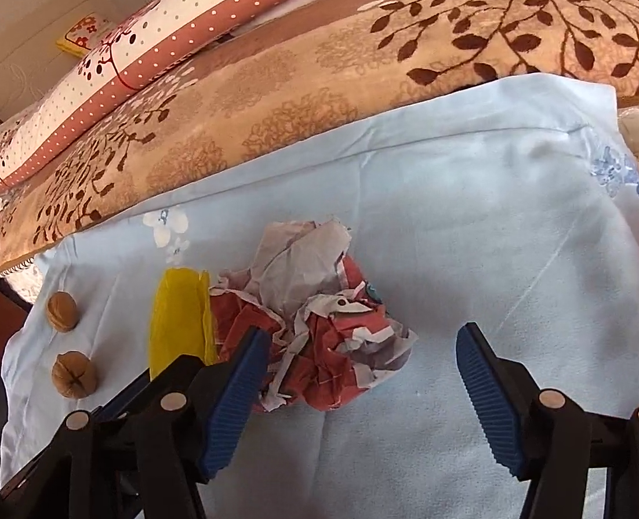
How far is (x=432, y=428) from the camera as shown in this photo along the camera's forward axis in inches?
4.64

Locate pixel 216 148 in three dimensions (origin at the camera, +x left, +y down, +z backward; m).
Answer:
(0.093, -0.096, -0.296)

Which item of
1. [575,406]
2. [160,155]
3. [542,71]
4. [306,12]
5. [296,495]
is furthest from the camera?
[306,12]

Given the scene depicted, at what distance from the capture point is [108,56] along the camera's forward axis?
45.2cm

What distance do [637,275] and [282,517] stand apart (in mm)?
174

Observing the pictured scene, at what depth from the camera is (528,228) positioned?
13.9 cm

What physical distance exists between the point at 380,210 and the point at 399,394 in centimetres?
9.1

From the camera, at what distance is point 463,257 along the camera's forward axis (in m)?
0.148

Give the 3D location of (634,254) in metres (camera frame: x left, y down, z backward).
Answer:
(-0.126, 0.000, -0.103)

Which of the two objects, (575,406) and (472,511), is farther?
(472,511)

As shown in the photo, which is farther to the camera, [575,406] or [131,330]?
[131,330]

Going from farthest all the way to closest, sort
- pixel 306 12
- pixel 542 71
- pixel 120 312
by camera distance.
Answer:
pixel 306 12, pixel 120 312, pixel 542 71

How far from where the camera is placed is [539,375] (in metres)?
0.109

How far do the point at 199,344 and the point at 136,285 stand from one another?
12.4cm

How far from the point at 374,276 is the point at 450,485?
0.318ft

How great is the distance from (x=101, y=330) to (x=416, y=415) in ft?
0.769

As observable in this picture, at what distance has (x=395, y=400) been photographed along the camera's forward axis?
0.425 ft

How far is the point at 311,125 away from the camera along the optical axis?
0.263 meters

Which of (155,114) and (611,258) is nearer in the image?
(611,258)

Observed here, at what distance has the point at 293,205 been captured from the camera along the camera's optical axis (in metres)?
0.202

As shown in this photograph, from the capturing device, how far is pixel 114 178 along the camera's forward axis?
1.197ft

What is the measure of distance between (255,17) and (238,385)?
0.488 m

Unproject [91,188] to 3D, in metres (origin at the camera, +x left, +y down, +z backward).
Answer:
(0.298, -0.086, -0.388)
